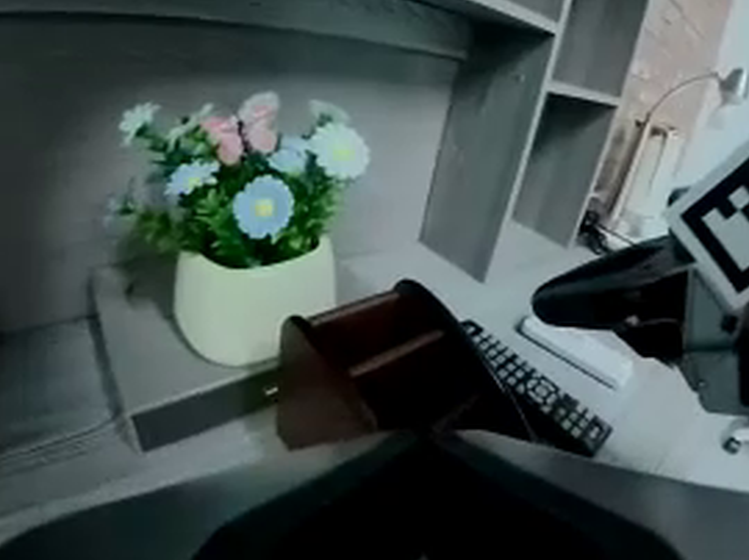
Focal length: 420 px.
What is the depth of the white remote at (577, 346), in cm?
48.4
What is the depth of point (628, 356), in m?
0.483
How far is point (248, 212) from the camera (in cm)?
23.5
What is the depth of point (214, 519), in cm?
5.2
